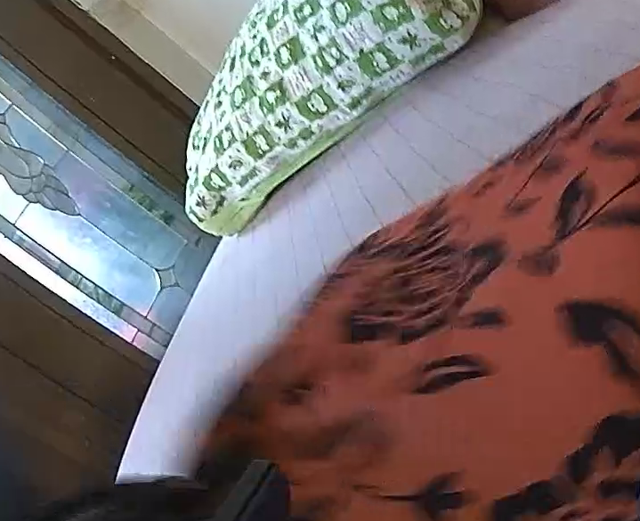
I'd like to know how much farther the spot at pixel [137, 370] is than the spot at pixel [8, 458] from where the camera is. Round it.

9 inches

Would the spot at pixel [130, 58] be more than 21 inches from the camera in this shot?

yep

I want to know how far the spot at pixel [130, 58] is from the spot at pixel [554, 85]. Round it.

47 inches

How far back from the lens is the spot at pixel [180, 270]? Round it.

53 inches

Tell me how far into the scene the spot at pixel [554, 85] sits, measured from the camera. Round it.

15 inches

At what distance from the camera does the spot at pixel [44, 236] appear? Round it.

45 inches

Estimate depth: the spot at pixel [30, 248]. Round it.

44 inches

